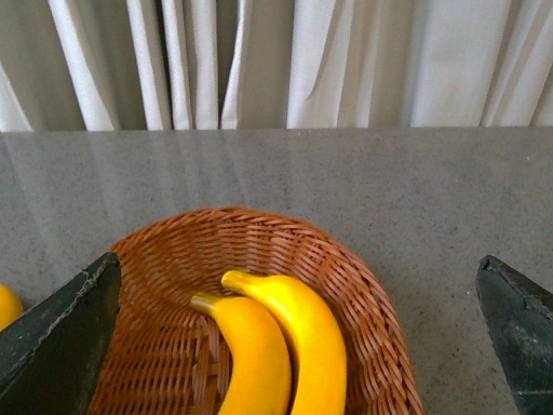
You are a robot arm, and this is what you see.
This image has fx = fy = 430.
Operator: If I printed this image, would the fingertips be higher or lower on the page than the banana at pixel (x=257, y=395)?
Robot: higher
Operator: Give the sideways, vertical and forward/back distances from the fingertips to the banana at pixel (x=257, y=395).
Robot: left: 12 millimeters, then down: 166 millimeters, then forward: 73 millimeters
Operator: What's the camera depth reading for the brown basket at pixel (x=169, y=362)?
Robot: around 310 millimeters
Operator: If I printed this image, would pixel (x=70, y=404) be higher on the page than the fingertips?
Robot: no
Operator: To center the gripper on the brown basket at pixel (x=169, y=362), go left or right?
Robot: left
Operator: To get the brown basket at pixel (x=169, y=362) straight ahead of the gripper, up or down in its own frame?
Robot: down
